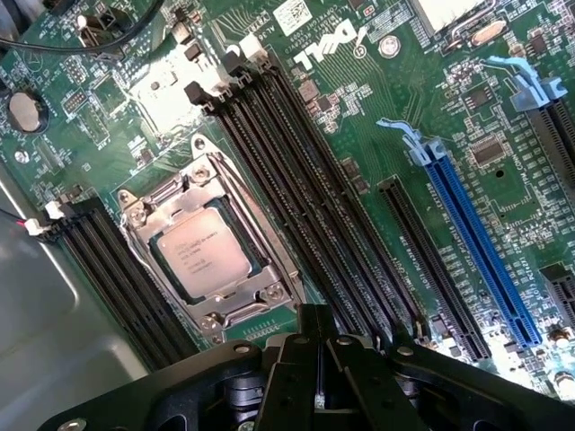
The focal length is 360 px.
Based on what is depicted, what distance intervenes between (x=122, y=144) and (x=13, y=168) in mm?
82

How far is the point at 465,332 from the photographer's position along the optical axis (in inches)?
6.01

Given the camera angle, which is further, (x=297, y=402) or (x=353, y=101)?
(x=353, y=101)

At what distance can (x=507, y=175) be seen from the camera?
140 millimetres

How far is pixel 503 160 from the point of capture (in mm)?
139

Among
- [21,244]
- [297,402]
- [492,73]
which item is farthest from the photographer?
[21,244]

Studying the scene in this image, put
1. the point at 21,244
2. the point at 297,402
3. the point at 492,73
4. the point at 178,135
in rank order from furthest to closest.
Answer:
the point at 21,244 > the point at 178,135 > the point at 492,73 > the point at 297,402

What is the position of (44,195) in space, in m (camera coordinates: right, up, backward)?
(-0.144, 0.014, -0.207)

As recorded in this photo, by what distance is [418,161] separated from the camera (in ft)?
0.45

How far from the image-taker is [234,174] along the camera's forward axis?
16.8cm

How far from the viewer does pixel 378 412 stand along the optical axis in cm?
7.2

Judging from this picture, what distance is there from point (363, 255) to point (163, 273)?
0.11m

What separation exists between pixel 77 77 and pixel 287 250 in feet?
0.46

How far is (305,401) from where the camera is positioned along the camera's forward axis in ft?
0.25

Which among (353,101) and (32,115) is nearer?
(353,101)

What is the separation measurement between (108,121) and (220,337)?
0.433 feet

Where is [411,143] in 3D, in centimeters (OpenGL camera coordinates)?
(4.7, 2.9, -13.3)

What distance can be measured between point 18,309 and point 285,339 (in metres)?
0.16

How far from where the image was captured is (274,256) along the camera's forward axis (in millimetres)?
174

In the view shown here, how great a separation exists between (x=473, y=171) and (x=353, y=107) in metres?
0.06

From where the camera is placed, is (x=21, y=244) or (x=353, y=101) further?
(x=21, y=244)

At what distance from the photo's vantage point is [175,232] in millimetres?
180

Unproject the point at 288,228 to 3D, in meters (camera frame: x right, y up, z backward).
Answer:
(0.001, -0.004, -0.166)
